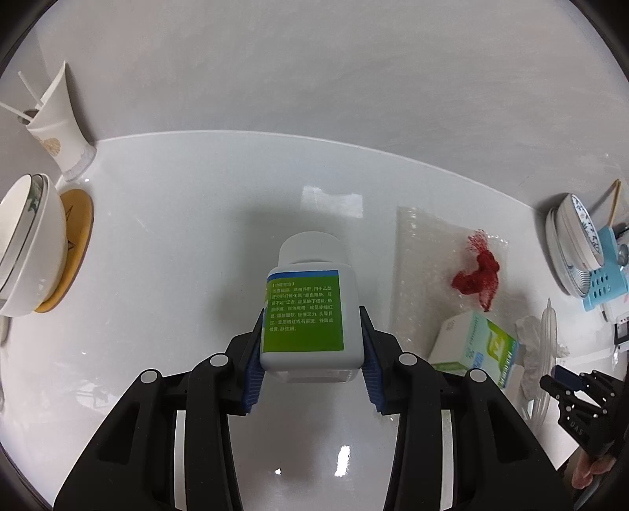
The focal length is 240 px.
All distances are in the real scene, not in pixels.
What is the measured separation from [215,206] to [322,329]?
0.196 m

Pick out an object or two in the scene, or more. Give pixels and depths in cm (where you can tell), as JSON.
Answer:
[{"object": "box", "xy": [479, 346], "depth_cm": 15.1}, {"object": "white table", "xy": [196, 219], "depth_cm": 22.4}, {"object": "wooden coaster", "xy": [79, 251]}, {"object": "white medicine bottle", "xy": [309, 307], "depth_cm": 9.1}, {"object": "paper cup", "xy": [59, 125]}]

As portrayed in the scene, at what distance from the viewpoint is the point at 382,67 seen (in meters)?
0.182

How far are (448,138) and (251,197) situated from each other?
0.256 meters

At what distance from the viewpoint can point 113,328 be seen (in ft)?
0.557

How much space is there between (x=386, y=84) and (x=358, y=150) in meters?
0.101

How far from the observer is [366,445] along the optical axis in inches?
6.34

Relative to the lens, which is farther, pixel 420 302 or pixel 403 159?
pixel 403 159

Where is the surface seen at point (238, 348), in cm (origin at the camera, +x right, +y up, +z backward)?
(-2.8, -3.4, -8.6)

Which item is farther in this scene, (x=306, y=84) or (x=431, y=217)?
(x=431, y=217)

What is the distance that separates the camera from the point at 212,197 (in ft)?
0.776

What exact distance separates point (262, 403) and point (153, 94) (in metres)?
0.370

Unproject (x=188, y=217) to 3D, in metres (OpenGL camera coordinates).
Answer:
(-0.128, 0.043, -0.224)

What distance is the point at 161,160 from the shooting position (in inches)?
9.85

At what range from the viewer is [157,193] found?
0.231 metres

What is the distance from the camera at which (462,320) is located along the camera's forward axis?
172 millimetres

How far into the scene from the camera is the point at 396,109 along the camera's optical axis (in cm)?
23.0

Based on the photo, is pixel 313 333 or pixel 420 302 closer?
pixel 313 333
